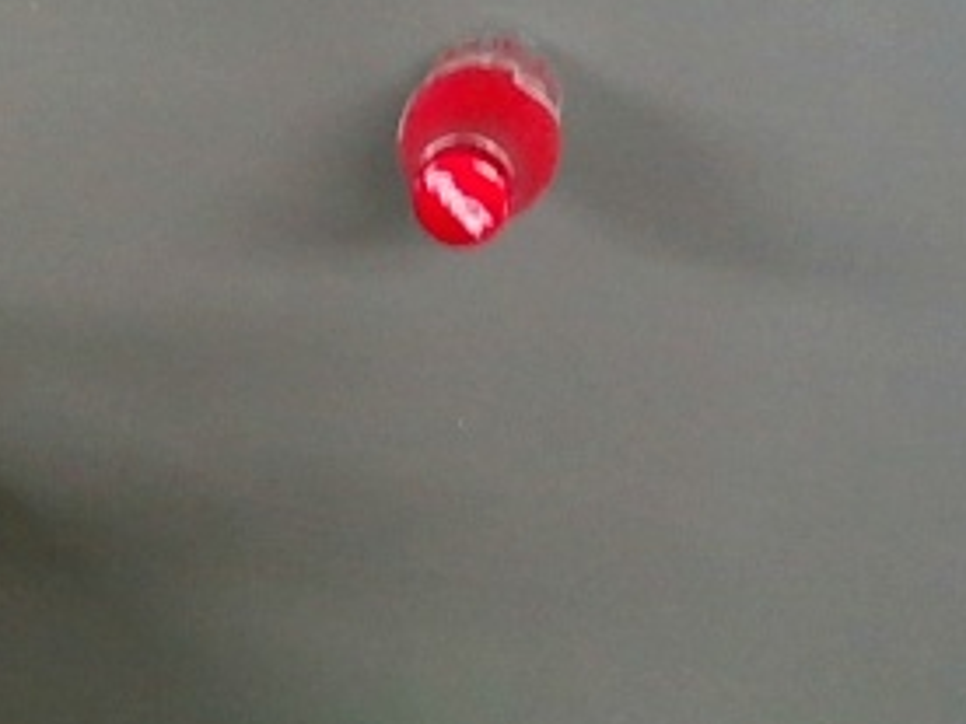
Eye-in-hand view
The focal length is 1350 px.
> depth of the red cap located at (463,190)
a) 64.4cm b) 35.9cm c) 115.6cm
b
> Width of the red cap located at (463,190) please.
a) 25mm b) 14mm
a
